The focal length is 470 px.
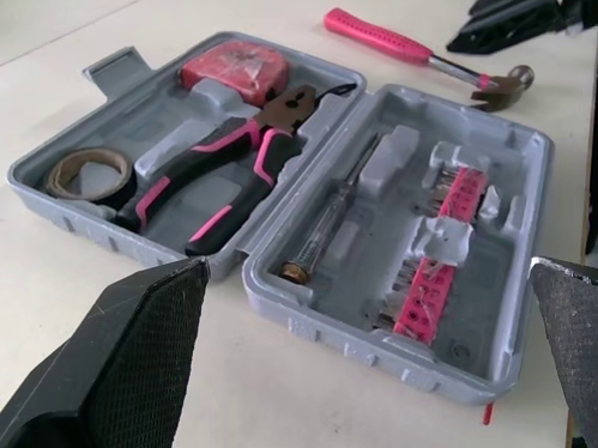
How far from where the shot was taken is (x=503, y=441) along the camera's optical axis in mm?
179

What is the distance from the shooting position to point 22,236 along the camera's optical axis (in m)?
0.226

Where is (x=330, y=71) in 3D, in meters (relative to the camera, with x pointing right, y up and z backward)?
(0.022, 0.107, -0.332)

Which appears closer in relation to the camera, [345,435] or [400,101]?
[345,435]

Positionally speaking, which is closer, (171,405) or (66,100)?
(171,405)

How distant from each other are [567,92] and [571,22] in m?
0.092

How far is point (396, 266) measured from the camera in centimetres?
22.8

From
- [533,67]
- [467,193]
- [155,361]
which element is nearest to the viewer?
[155,361]

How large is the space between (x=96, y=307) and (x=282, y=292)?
0.408ft

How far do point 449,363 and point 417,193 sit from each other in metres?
0.102

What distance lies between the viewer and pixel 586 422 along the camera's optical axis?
7.7 centimetres

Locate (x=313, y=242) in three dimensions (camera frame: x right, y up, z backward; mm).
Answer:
(7, -9, -226)

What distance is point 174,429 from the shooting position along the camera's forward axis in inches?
3.22

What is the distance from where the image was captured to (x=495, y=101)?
35.0 cm

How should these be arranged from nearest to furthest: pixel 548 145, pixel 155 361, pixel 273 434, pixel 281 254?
pixel 155 361, pixel 273 434, pixel 281 254, pixel 548 145

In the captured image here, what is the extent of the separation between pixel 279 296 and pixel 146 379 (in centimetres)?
12.4

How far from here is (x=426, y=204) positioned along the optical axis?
10.14 inches

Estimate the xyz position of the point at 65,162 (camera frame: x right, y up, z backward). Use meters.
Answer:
(-0.119, 0.032, -0.248)

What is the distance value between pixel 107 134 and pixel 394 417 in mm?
213

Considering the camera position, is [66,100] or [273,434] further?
[66,100]

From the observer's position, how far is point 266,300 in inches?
7.61

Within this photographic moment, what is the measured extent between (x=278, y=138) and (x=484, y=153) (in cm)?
13.4

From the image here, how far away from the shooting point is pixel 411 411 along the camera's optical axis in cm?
18.5
